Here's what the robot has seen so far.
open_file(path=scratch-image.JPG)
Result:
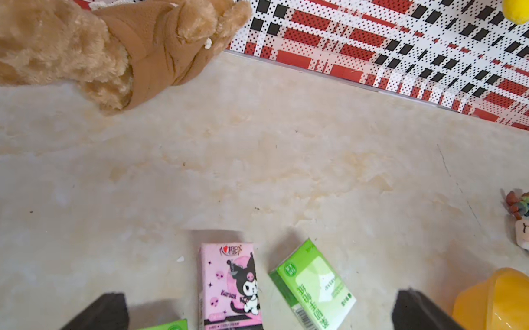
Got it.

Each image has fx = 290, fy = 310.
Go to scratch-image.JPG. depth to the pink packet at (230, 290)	26.7cm
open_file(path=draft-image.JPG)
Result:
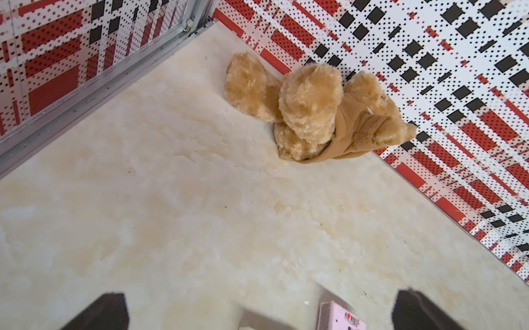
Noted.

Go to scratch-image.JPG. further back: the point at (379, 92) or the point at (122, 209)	the point at (379, 92)
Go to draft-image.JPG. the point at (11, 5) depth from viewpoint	21.8cm
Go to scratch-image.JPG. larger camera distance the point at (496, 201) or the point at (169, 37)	the point at (496, 201)
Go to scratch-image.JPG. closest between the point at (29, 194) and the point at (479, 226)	the point at (29, 194)
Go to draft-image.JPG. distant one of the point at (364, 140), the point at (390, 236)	the point at (390, 236)
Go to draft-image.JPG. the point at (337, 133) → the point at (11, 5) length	34.8cm
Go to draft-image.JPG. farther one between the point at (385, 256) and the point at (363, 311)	the point at (385, 256)
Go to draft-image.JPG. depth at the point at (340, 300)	38.7cm
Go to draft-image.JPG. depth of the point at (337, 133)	38.1cm
